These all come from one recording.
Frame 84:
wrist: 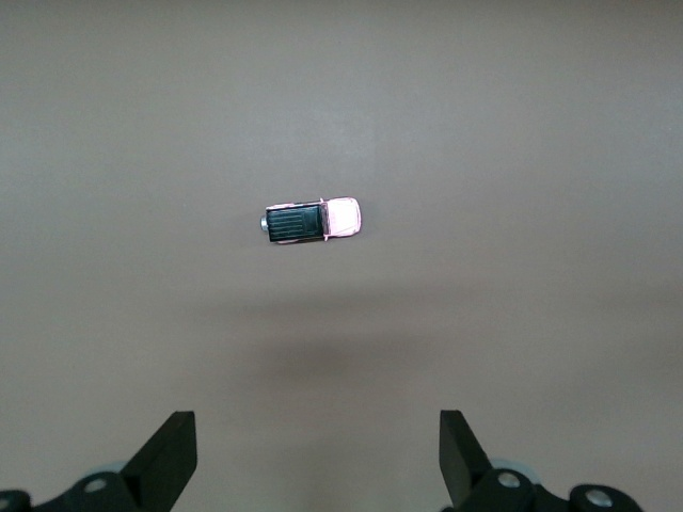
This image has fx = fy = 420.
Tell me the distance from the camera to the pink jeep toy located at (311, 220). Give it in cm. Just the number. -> 53.9
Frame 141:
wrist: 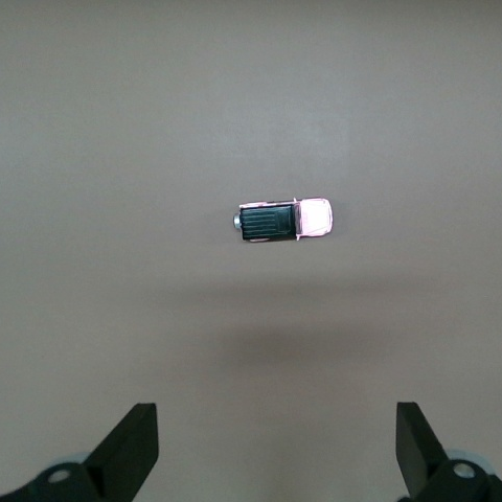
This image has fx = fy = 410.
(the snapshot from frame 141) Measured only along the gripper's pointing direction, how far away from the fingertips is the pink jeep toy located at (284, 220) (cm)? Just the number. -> 37.9
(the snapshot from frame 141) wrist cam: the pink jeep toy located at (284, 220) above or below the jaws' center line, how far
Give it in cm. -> 7.6 up
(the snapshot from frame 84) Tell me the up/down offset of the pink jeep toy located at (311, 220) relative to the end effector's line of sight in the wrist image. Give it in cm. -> 8.0 up
